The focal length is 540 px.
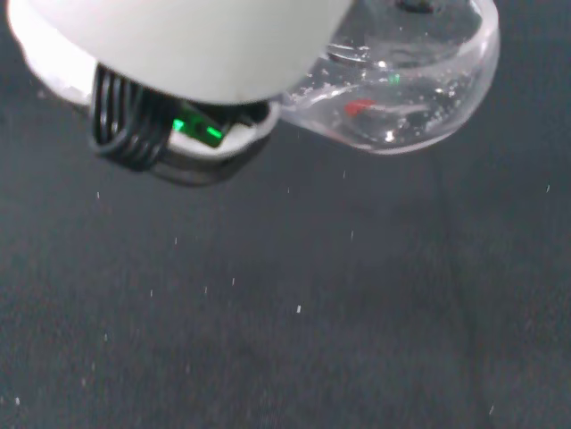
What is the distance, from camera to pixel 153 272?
23.4 cm

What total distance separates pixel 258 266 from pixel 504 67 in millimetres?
271

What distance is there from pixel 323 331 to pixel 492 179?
137 millimetres

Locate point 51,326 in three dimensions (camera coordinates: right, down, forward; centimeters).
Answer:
(-9.1, 4.3, 21.1)

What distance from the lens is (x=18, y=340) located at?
0.206 meters

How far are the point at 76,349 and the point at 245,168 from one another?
135 mm

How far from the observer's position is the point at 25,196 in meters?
0.282

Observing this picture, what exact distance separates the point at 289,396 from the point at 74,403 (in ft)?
0.235

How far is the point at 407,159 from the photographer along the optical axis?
0.993ft

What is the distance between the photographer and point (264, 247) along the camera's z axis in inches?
9.67

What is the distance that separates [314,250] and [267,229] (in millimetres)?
27

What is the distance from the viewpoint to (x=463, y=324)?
207mm

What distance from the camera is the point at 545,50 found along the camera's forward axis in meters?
0.425

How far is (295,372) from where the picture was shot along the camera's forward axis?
0.192 metres

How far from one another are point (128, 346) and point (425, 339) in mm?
110

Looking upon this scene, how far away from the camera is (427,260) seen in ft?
0.775

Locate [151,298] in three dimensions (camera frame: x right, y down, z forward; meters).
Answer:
(-0.055, 0.034, 0.221)

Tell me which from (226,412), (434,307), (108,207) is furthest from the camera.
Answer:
(108,207)

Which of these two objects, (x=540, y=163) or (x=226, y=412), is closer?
(x=226, y=412)

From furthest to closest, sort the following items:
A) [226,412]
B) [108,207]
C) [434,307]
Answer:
[108,207], [434,307], [226,412]

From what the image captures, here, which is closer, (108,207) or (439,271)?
(439,271)

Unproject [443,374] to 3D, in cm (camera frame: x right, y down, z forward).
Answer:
(5.4, 5.5, 19.0)
